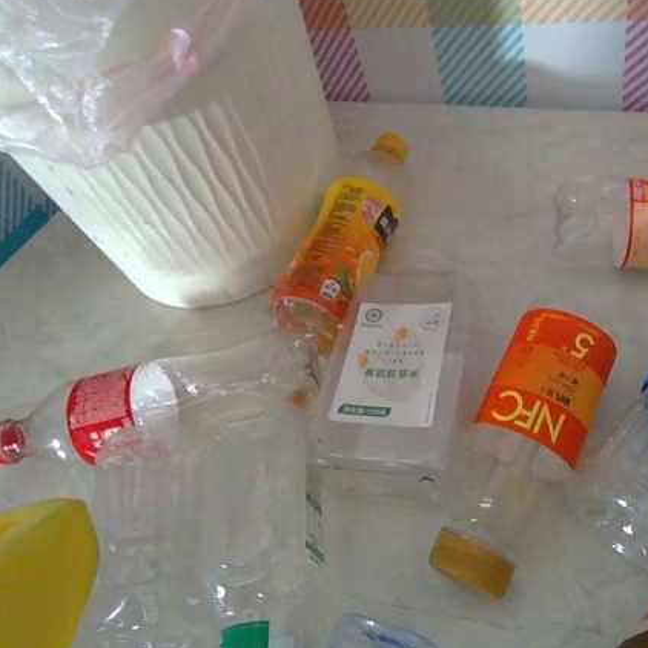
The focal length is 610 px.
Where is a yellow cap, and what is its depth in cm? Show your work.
Position in the image: (478, 567)
Edge pixels: (433, 545), (508, 583)
Span in pixels = √((508 − 433)² + (583 − 545)²) = 84 px
Real span ≈ 3.9 cm
Depth = focal length × real span ÷ span in pixels = 610 × 3.9 ÷ 84 = 28.3 cm
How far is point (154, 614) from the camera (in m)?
0.343
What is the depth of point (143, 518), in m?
0.382
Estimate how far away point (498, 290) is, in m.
0.438
